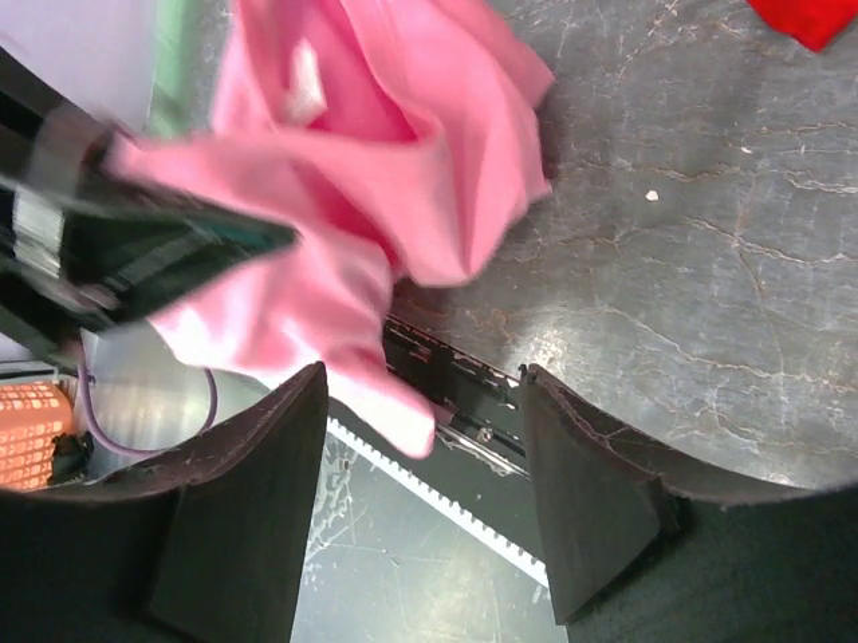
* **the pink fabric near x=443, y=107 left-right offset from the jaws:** right: 1.0 centimeters
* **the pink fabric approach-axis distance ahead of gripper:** 19.1 centimeters
